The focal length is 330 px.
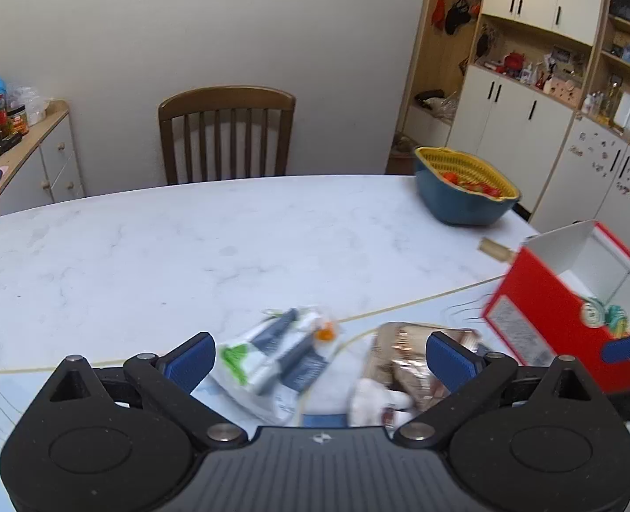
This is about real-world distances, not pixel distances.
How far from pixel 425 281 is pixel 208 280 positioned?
26.3cm

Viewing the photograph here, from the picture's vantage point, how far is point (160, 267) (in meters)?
0.358

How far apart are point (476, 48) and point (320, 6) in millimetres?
1861

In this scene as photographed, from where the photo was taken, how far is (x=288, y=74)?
104.8 cm

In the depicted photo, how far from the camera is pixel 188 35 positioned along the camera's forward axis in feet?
2.707

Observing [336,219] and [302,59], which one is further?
[302,59]

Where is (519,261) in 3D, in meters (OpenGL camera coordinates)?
(0.214, -0.005, -0.298)

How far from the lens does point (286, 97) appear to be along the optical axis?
100.2 cm

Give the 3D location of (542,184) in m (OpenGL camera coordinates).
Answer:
(1.532, 0.482, -1.793)

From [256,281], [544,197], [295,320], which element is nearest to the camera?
[295,320]

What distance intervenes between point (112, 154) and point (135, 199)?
0.728 meters

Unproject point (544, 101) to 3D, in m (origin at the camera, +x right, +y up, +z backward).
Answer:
(1.514, 1.030, -1.610)

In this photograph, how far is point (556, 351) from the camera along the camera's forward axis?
263 millimetres

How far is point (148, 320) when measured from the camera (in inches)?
11.78

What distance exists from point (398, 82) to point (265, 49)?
589 mm

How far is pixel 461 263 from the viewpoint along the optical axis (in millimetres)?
438

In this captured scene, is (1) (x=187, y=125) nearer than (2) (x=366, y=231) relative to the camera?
No

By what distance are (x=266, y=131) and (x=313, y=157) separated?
282 mm

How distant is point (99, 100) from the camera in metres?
0.829

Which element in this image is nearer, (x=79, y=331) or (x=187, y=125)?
(x=79, y=331)

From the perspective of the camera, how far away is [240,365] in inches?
8.66

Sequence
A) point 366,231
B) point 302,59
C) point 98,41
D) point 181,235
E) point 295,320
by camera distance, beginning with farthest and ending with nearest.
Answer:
point 302,59, point 98,41, point 366,231, point 181,235, point 295,320

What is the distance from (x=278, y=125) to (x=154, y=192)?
0.732 metres
